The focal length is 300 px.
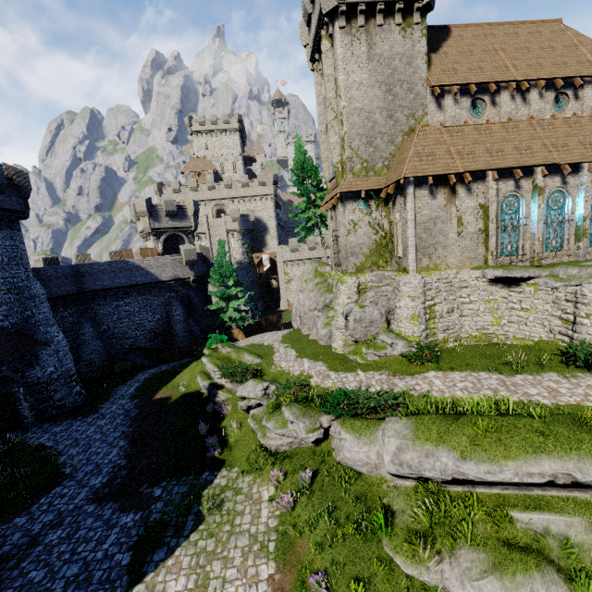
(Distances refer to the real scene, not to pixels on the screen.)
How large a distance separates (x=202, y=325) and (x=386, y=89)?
27.3m

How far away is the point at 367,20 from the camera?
730 inches

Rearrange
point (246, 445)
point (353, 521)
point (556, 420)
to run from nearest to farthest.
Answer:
point (556, 420), point (353, 521), point (246, 445)

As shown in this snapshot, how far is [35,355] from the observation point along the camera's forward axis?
19.4m

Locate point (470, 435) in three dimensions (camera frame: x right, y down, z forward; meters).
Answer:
(5.27, 4.21, 8.95)

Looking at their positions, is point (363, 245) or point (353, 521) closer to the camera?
point (353, 521)

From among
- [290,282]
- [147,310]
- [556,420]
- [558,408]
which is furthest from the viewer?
[290,282]

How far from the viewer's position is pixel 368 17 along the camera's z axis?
60.7 feet

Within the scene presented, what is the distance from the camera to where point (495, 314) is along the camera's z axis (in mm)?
17422

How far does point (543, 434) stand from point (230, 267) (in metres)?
26.6

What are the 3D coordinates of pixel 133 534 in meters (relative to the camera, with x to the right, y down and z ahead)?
(-5.89, 8.64, 10.73)

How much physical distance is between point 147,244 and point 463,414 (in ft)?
125

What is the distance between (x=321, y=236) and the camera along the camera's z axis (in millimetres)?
31188

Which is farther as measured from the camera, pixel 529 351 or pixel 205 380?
pixel 205 380

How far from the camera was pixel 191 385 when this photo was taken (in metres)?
22.8

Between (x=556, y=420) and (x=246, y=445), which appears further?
(x=246, y=445)

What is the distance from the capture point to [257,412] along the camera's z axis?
617 inches

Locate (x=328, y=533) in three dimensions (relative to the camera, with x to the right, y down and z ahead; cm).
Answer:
(107, 770, 961)

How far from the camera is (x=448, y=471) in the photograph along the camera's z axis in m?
8.91

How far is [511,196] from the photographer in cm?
1808

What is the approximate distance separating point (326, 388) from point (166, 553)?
364 inches

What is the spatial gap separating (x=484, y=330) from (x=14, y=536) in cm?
2420

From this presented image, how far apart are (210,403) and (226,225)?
36.8 meters
